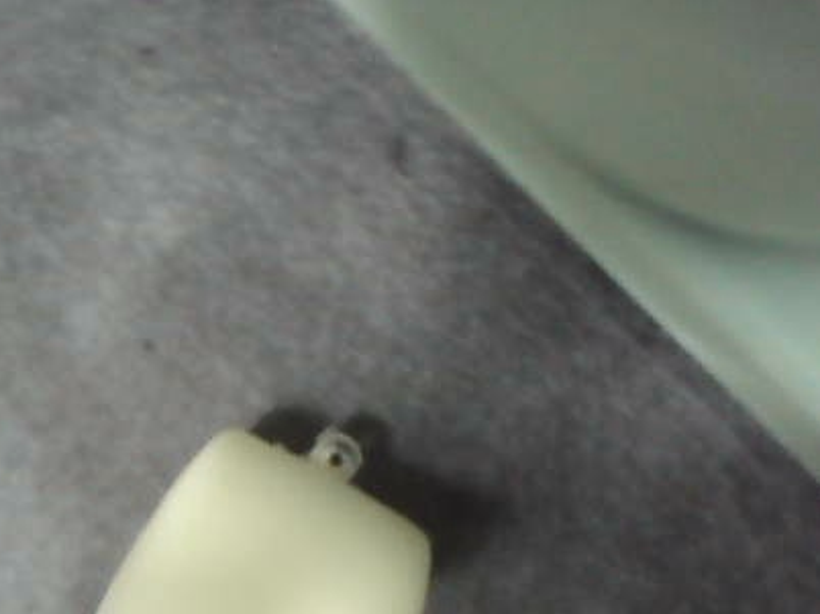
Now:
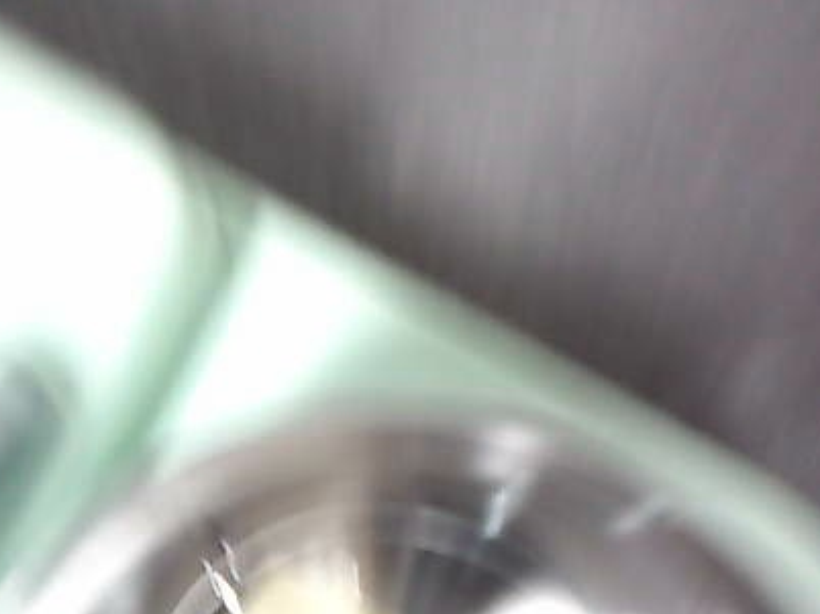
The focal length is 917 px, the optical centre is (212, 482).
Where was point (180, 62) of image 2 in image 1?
out of view
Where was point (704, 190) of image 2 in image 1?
out of view
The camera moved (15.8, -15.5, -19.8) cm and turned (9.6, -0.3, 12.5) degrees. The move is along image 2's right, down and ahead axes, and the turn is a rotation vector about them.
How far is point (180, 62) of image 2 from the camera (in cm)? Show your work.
Same point in image 1: out of view, so can't triangulate
Depth ≈ 24.8 cm
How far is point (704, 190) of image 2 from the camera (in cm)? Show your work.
Same point in image 1: out of view, so can't triangulate
Depth ≈ 22.9 cm
